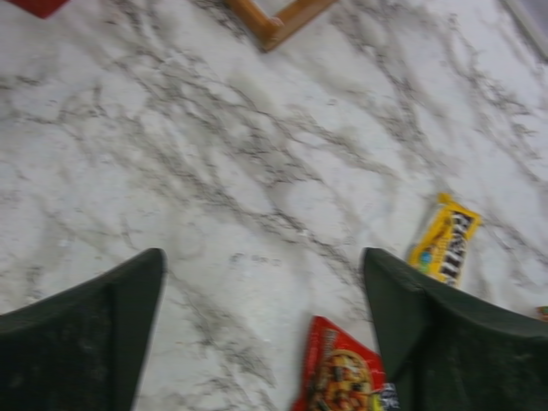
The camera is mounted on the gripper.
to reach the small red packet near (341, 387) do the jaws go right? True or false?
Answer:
true
